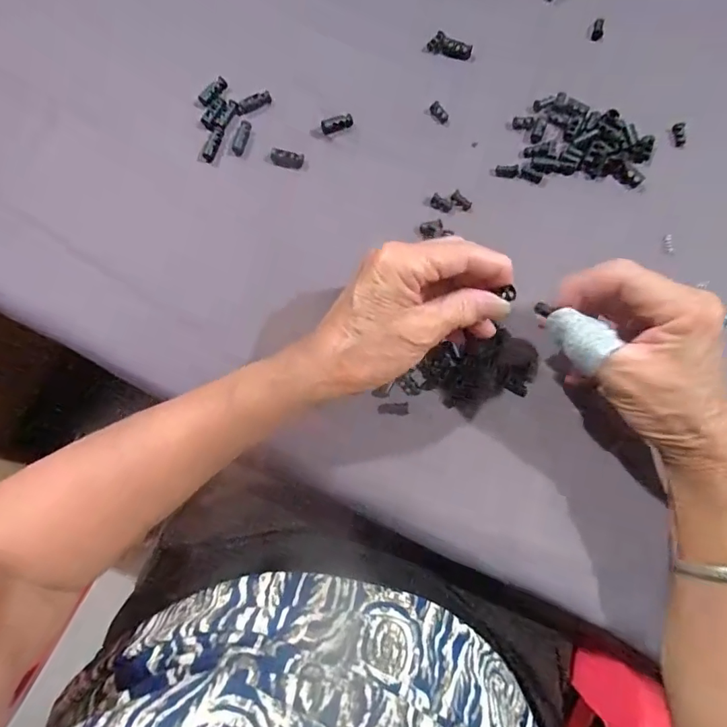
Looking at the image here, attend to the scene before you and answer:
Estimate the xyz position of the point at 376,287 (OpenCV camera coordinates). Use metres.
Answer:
(0.007, -0.040, 0.245)

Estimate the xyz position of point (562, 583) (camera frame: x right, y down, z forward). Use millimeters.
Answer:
(127, 140, 296)

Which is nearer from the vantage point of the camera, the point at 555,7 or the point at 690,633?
the point at 690,633

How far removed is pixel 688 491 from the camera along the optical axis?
0.834 feet

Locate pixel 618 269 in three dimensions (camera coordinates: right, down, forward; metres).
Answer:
(0.136, -0.050, 0.248)

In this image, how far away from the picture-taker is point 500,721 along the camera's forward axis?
0.904 ft

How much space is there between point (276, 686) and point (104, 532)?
128mm

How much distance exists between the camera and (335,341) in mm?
248

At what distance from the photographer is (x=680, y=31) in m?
0.436

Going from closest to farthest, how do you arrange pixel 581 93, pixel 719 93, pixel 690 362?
pixel 690 362
pixel 719 93
pixel 581 93

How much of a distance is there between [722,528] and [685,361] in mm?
92

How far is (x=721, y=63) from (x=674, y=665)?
0.492 metres

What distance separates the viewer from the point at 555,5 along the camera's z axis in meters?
0.452

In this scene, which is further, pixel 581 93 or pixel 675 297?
pixel 581 93

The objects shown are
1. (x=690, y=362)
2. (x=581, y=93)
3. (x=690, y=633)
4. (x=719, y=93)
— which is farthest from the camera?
(x=581, y=93)

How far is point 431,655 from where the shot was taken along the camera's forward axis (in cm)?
27.6

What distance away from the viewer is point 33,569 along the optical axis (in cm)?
24.8

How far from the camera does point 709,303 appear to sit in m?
0.234

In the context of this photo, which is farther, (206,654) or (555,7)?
(555,7)

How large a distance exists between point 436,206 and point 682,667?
12.99 inches

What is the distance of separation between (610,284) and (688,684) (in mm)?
231

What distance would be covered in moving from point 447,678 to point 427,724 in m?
0.035

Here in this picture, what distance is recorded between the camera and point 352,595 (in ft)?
0.957
